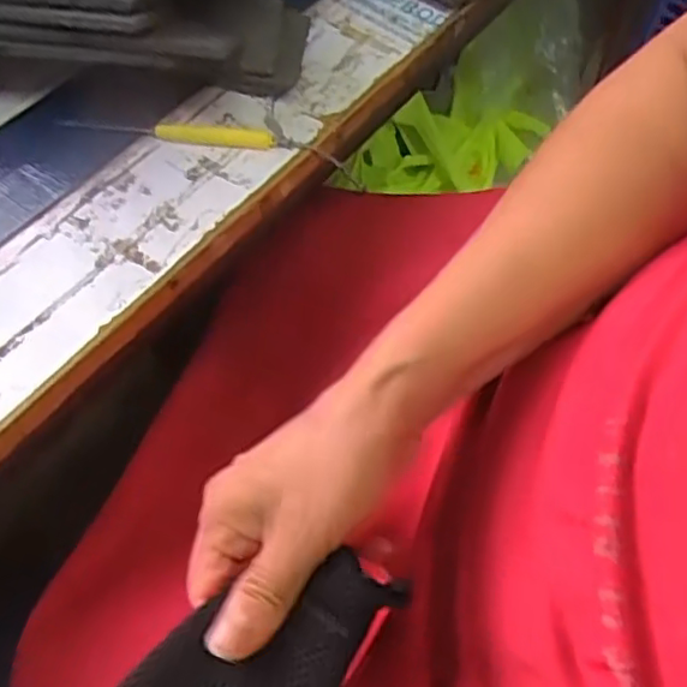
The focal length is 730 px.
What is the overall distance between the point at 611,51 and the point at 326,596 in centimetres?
117.5

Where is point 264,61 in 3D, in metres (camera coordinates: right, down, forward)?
(-0.050, -0.180, 0.463)

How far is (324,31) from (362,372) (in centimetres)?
32.1

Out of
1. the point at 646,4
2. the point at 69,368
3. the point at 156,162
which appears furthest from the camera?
the point at 646,4

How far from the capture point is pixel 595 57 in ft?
3.855

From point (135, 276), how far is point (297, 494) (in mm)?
184

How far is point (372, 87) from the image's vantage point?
19.53 inches

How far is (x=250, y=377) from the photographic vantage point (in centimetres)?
60.7

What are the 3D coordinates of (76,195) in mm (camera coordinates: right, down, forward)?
(-161, -89, 438)

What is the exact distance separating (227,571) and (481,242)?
7.17 inches

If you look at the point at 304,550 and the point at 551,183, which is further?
the point at 551,183

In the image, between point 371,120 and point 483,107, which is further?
point 483,107

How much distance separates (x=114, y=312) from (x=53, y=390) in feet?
0.171

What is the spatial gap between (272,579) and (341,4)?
0.427m

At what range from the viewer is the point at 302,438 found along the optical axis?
0.294 m

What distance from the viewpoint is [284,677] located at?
28.5 centimetres

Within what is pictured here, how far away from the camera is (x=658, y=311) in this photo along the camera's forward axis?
292mm

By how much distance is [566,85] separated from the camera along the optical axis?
1111 mm

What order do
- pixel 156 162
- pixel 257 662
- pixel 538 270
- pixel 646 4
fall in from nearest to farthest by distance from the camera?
pixel 257 662, pixel 538 270, pixel 156 162, pixel 646 4

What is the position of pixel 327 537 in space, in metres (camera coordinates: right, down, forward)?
(-0.007, 0.078, 0.292)

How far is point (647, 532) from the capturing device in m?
0.243

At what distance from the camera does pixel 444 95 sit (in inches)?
39.34

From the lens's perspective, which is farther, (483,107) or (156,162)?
(483,107)
